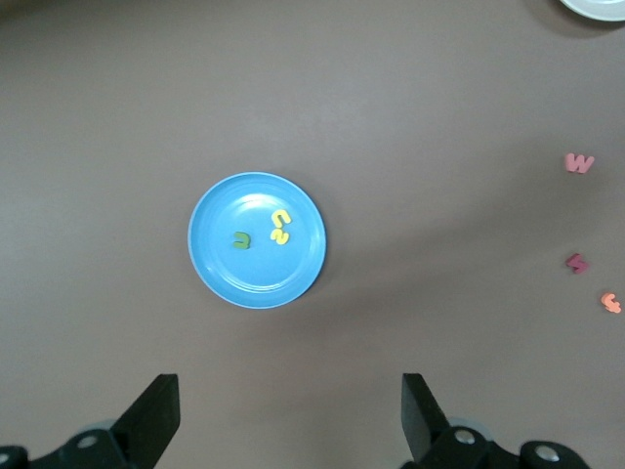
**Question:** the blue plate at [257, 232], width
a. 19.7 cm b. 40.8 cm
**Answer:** a.

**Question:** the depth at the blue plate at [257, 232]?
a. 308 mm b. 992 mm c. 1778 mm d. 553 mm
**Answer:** d.

